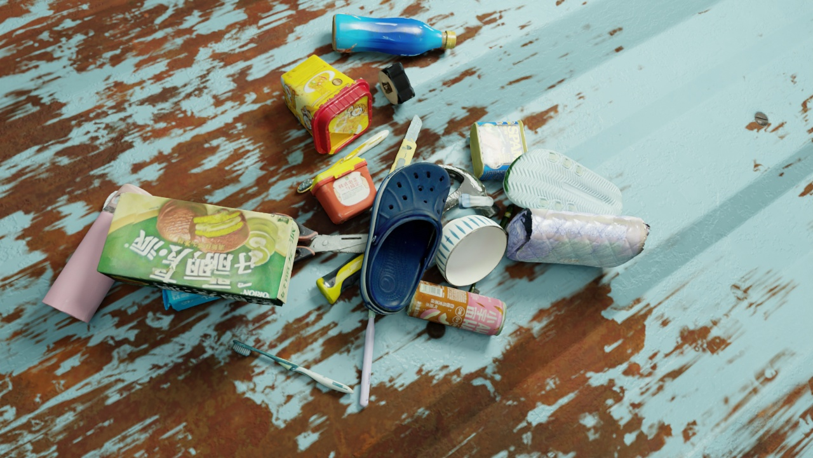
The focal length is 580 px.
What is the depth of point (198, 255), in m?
0.75
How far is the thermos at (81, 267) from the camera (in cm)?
83.3
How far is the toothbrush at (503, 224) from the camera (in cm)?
96.2
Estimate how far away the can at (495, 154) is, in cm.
99.8
